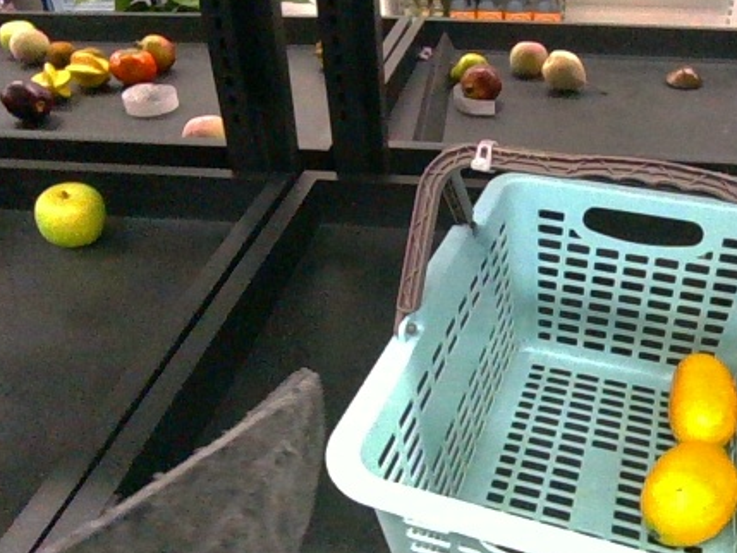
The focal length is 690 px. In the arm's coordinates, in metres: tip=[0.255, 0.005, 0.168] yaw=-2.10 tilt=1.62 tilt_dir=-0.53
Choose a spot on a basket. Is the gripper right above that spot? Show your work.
Basket: at (435, 388)
Going straight down, the gripper lands: below the image
Error right in the image ≈ -0.022 m
Error up in the image ≈ 0.303 m
Image right, in the arm's axes = (cos(yaw), sin(yaw)) = (cos(-2.10), sin(-2.10)) = (-0.505, -0.863)
Image up, in the arm's axes = (-sin(yaw), cos(yaw)) = (0.863, -0.505)
Move = error right × image right + error up × image up = -0.022 × (-0.505, -0.863) + 0.303 × (0.863, -0.505) = (0.273, -0.134) m
New position = tip + move = (0.255, 0.005) + (0.273, -0.134) = (0.528, -0.129) m
Length of the move = √(0.273² + (-0.134)²) = 0.304 m
Lined up (within 0.02 m)? 0.304 ≥ 0.02, so no
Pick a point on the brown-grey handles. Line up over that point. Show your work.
Brown-grey handles: at (657, 179)
Going straight down, the gripper lands: below the image
Error right in the image ≈ 0.105 m
Error up in the image ≈ 0.291 m
Image right, in the arm's axes = (cos(yaw), sin(yaw)) = (cos(-2.10), sin(-2.10)) = (-0.505, -0.863)
Image up, in the arm's axes = (-sin(yaw), cos(yaw)) = (0.863, -0.505)
Move = error right × image right + error up × image up = 0.105 × (-0.505, -0.863) + 0.291 × (0.863, -0.505) = (0.198, -0.238) m
New position = tip + move = (0.255, 0.005) + (0.198, -0.238) = (0.453, -0.233) m
Length of the move = √(0.198² + (-0.238)²) = 0.310 m
Lined up before the move (within 0.02 m)? 0.310 ≥ 0.02, so no
